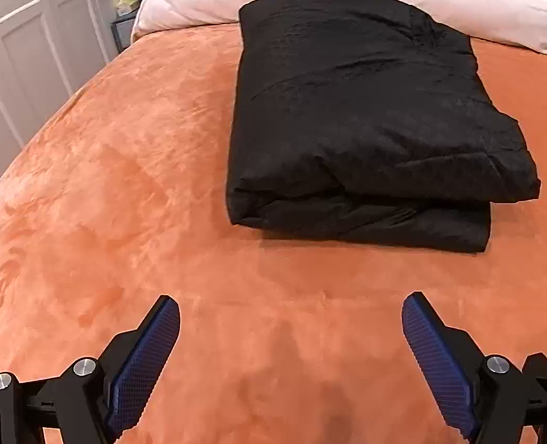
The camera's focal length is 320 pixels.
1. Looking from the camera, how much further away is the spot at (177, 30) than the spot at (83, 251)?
I'd say 573 millimeters.
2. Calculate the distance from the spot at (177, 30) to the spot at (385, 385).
1060 millimeters or so.
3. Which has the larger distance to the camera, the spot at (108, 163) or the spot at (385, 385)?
The spot at (108, 163), by depth.
